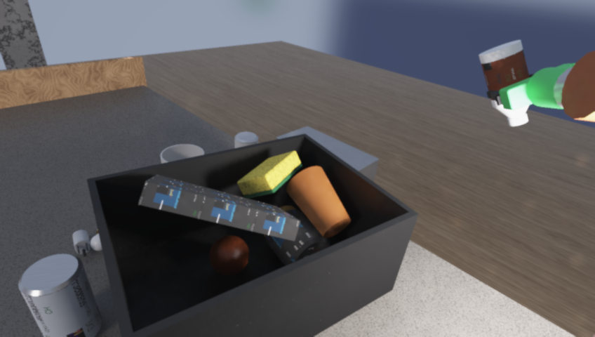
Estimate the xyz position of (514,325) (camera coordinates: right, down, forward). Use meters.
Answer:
(0.353, 0.255, 0.542)

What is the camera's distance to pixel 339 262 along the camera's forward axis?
43.4 centimetres

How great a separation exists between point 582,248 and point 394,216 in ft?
6.72

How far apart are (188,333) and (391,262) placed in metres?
0.32

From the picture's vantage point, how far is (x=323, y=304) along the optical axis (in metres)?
0.47

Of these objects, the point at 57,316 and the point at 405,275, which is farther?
the point at 405,275

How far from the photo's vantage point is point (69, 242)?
24.20 inches

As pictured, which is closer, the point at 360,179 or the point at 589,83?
the point at 589,83

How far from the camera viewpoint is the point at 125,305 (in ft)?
1.07

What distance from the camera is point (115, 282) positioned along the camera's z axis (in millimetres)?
349

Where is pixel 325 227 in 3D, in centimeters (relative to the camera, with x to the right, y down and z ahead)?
(4.5, 9.6, 54.1)

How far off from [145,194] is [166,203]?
2.6 centimetres

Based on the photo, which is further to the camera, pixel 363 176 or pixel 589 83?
pixel 363 176

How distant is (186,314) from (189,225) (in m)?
0.33

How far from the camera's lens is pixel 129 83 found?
133.5cm

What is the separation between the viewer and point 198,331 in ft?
1.11

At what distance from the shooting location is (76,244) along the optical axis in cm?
57.8

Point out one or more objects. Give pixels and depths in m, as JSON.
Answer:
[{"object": "charger", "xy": [81, 242], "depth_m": 0.582}, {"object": "book", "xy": [217, 207], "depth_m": 0.431}, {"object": "can", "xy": [61, 297], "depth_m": 0.400}, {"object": "bottle", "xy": [506, 73], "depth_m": 0.563}]
